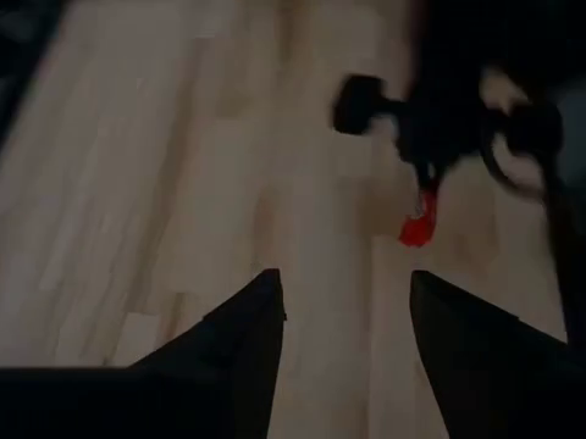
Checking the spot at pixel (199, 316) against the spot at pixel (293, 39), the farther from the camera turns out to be the spot at pixel (293, 39).
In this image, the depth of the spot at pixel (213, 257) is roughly 47 cm.
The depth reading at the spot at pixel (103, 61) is 63 cm.
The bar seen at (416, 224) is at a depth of 45 cm.
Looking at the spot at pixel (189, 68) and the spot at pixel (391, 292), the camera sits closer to the spot at pixel (391, 292).
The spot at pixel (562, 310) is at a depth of 39 cm.
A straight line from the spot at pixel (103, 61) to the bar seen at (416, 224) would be 53 cm long.
